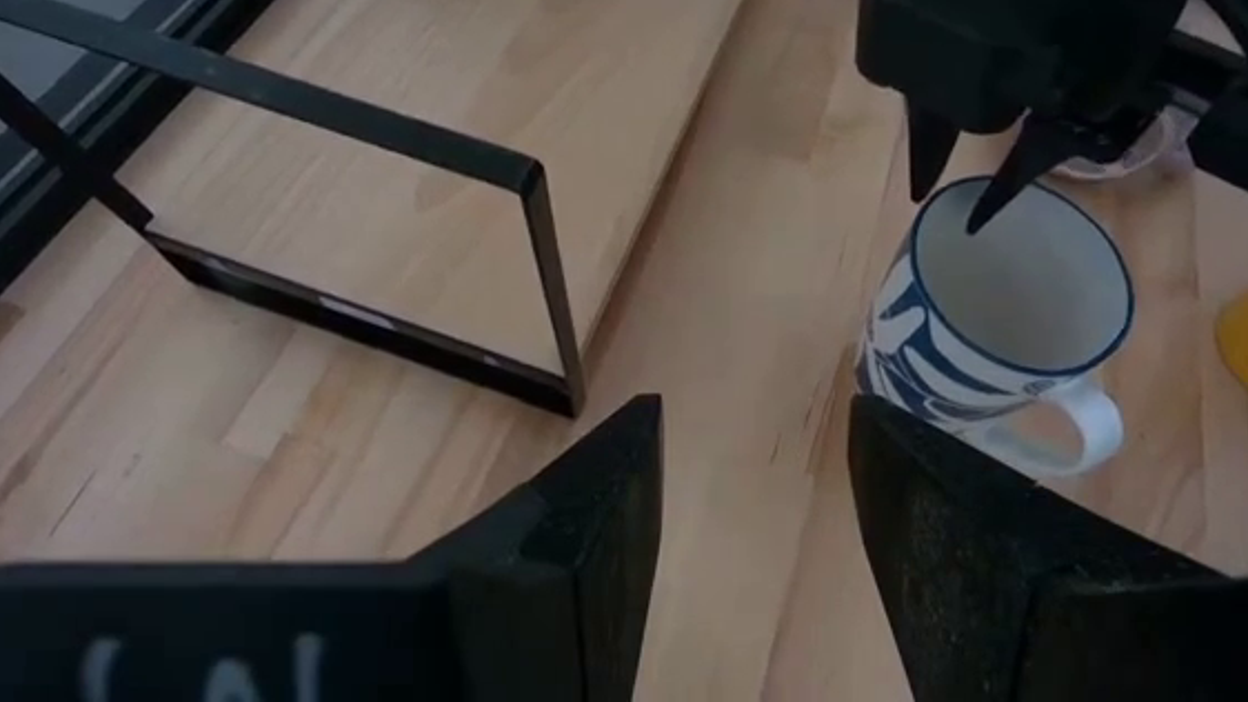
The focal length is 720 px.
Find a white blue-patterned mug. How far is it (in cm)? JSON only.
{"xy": [1000, 316], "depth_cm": 25.7}
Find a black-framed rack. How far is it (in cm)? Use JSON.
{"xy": [180, 61], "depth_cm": 18.0}
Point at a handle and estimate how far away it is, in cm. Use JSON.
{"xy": [1080, 398], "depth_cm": 25.2}
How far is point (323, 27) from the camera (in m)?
0.37
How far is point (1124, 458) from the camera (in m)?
0.35
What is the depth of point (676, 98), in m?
0.37
